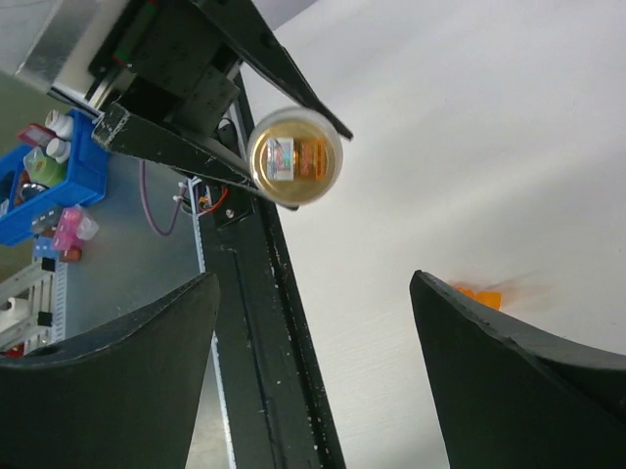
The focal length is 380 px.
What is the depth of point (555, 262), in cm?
40.7
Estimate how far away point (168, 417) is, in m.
0.100
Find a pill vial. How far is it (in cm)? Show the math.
Position in the image: (294, 153)
Endpoints: (284, 110), (307, 203)
Apparent size = √((307 − 284)² + (203 − 110)²) = 96 px
Actual size ≈ 4.2 cm
Depth = focal length × actual size / apparent size = 380 × 4.2 / 96 = 16.6 cm
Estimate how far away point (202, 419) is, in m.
0.529
